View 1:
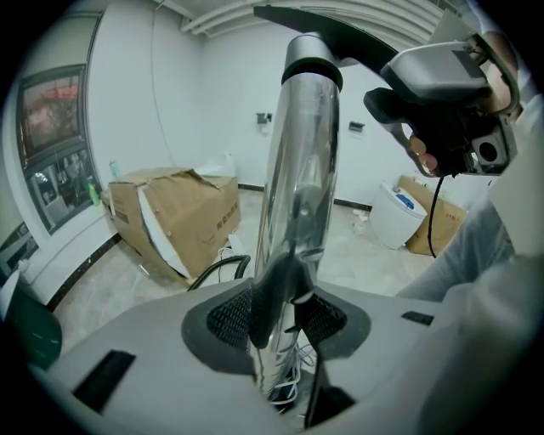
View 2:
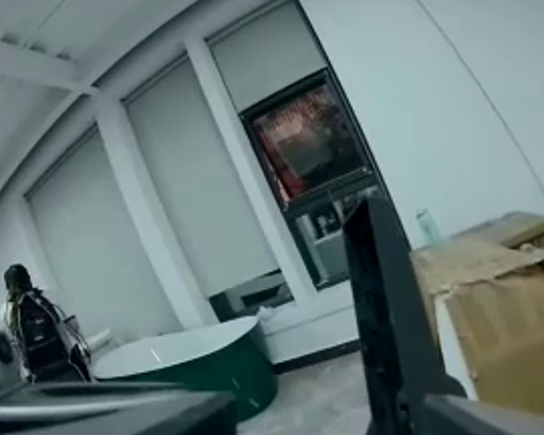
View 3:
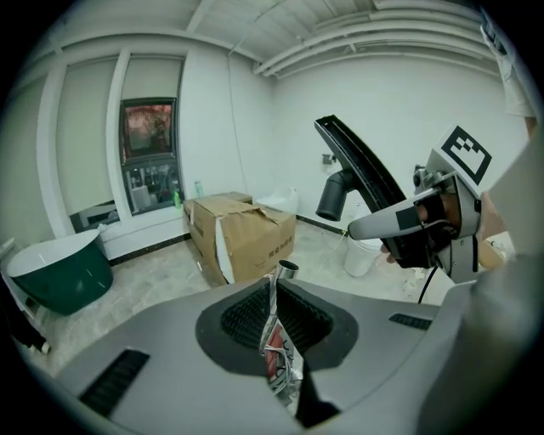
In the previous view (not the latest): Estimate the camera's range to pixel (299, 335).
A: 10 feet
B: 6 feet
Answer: B
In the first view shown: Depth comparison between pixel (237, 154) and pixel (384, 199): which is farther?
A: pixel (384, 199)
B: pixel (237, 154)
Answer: B
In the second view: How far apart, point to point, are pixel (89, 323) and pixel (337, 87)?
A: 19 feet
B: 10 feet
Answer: B
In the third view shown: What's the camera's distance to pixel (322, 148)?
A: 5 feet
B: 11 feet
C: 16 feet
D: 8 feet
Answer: A
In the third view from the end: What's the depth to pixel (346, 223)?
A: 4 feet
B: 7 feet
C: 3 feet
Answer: A
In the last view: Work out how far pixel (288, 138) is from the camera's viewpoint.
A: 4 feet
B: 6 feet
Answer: B
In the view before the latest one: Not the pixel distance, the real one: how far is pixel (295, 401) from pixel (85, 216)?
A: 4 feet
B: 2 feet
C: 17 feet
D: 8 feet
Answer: D
